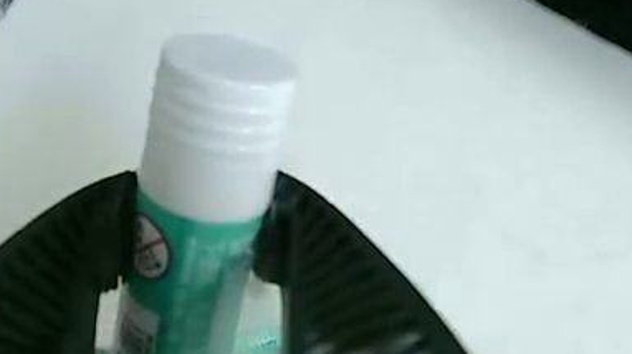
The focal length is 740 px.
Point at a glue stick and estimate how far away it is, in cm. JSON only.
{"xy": [224, 88], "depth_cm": 11.8}
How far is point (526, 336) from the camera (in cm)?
38.4
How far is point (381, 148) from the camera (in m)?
0.455
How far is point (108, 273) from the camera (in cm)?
12.3
